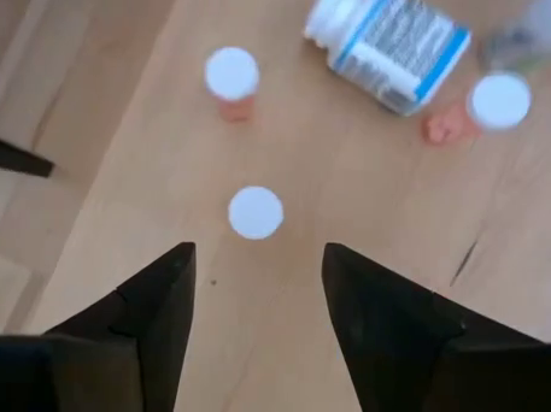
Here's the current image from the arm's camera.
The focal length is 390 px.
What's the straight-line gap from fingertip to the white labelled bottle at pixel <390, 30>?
Looks like 6.8 inches.
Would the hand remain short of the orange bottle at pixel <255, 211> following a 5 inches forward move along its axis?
No.
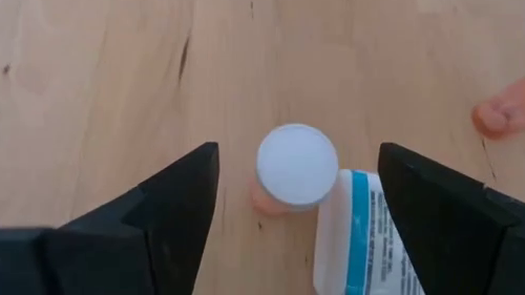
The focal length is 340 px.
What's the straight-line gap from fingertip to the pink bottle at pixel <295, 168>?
Looks like 0.2 inches.
